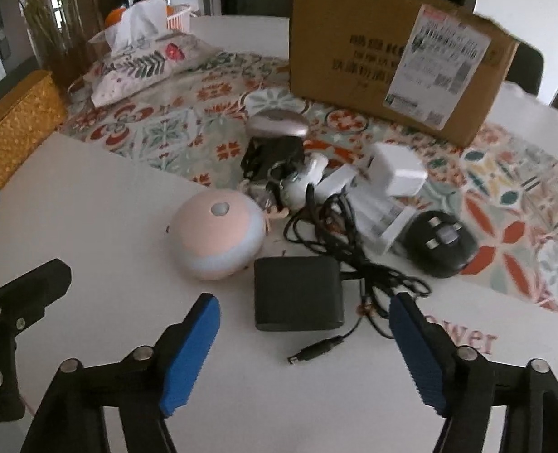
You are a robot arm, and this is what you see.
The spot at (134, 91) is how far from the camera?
14.0 inches
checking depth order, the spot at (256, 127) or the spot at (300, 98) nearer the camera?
The spot at (256, 127)
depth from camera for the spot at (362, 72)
10.0 inches
